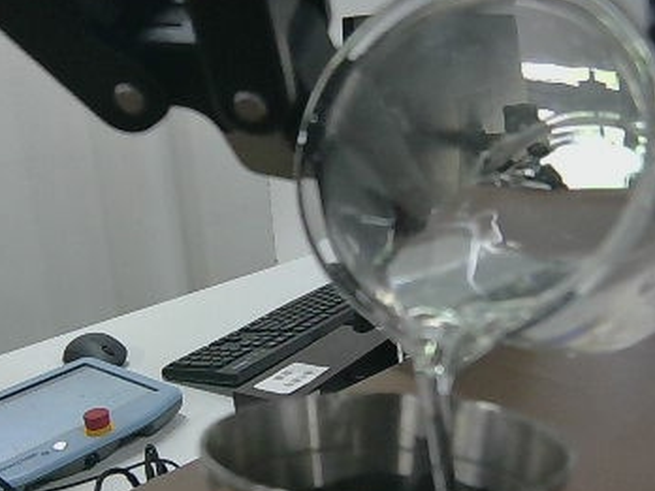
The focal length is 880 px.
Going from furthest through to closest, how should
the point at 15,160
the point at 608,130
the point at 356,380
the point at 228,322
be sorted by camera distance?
the point at 15,160
the point at 228,322
the point at 356,380
the point at 608,130

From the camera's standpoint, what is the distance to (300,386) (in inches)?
37.46

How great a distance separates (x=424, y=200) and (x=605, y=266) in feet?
0.08

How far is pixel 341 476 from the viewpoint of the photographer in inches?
4.94

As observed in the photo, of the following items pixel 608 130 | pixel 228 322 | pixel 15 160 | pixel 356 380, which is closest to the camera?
pixel 608 130

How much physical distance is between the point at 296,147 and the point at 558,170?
0.114 ft

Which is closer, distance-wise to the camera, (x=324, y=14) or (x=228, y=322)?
(x=324, y=14)

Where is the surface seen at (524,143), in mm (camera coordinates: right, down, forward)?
(25, -13, 114)

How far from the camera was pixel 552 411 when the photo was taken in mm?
773

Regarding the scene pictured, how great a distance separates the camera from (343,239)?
4.84 inches

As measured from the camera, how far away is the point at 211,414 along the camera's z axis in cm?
105.1

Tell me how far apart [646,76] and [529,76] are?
0.046ft

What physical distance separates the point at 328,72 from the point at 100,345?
3.876 ft

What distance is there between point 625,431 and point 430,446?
0.65 metres

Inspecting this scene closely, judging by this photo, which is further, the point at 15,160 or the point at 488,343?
the point at 15,160

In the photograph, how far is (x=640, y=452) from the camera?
68.7 centimetres

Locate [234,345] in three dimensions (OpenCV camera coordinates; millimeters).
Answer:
(-130, 139, 1209)

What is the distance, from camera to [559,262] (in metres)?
0.11

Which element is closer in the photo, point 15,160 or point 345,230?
point 345,230

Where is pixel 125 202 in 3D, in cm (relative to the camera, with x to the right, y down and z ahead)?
(-63.7, -13.6, 274.5)

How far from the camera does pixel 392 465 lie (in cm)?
12.7

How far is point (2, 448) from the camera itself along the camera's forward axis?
0.95m
